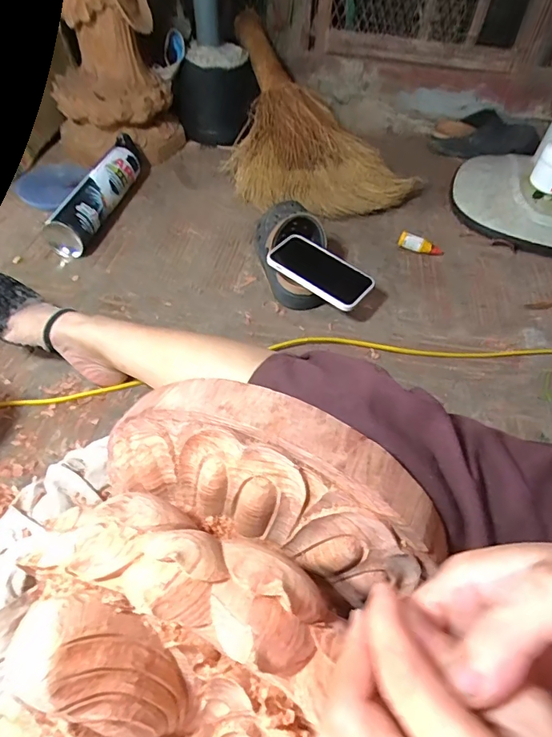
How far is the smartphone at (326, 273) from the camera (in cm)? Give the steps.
Edge pixels: (274, 246), (362, 300)
Real size across the view ≈ 14.5 cm
Apparent size = √((362 − 274)² + (300 − 246)²) = 103 px
Focal length ≈ 450 px
Distance from the camera = focal length × real size ÷ apparent size = 450 × 14.5 ÷ 103 = 63.3 cm
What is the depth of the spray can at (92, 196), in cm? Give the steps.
Edge pixels: (136, 146), (54, 249)
Real size across the view ≈ 22.8 cm
Apparent size = √((136 − 54)² + (249 − 146)²) = 132 px
Distance from the camera = focal length × real size ÷ apparent size = 450 × 22.8 ÷ 132 = 77.7 cm
